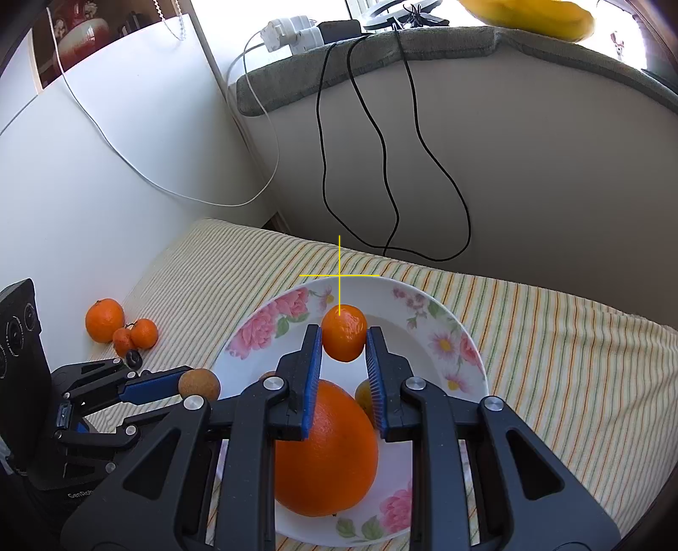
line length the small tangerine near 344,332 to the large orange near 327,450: 5.5 cm
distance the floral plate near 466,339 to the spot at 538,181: 23.9 cm
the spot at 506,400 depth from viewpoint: 12.6 cm
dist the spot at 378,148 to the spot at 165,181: 35.1 cm
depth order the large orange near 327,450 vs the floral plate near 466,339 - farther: The floral plate
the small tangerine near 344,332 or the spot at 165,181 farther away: The spot at 165,181
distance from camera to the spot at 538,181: 23.2 cm
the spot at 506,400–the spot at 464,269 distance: 32.0 cm
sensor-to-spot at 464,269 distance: 41.6 cm
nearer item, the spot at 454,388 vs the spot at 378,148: The spot at 454,388
